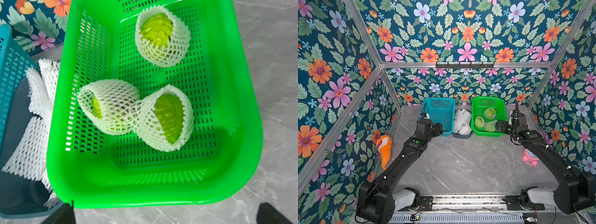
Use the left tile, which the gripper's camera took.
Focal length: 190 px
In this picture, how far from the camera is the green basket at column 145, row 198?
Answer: 19.9cm
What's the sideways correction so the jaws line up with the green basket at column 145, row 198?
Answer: left by 1.7cm
